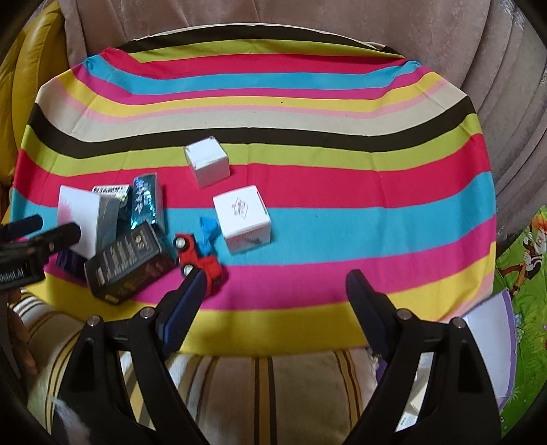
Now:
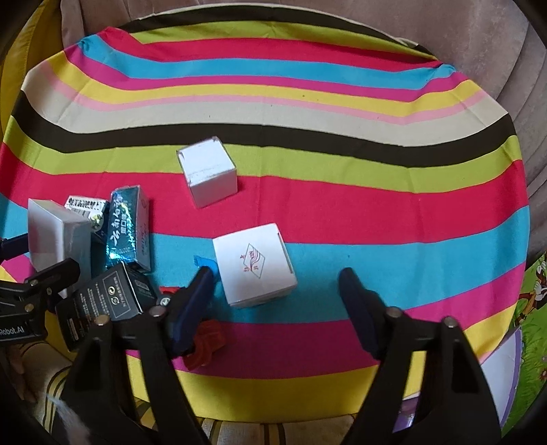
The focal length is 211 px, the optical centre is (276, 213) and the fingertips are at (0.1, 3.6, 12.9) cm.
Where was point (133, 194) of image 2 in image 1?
[152, 178]
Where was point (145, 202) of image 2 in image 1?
[160, 186]
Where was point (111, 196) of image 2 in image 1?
[134, 181]
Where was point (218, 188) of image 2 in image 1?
[216, 171]
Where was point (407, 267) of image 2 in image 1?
[370, 226]
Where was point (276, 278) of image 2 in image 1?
[256, 217]
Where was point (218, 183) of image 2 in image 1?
[216, 167]
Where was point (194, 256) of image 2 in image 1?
[200, 218]
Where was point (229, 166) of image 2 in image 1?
[223, 154]
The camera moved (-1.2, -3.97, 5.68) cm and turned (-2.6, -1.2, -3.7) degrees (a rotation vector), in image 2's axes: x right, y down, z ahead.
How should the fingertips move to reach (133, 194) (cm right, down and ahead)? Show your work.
Same point in image 1: (152, 178)
Lens distortion: too large to triangulate
Depth ~ 14.3 cm
Right of the camera ~ -11.7 cm
Down from the camera ~ -1.6 cm
Offset = (right, down, depth) - fingertips = (-11.7, -1.6, 14.3) - (0.1, 3.6, 12.9) = (-11.8, -5.2, 1.4) cm
Between the fingers? no
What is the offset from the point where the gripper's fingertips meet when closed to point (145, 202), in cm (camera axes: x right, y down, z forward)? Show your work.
Same point in image 1: (160, 186)
Lens distortion: too large to triangulate
Depth ~ 15.9 cm
Right of the camera ~ -11.5 cm
Down from the camera ~ -0.9 cm
Offset = (right, down, depth) - fingertips = (-11.5, -0.9, 15.9) - (0.1, 3.6, 12.9) = (-11.6, -4.5, 3.0) cm
Between the fingers? no
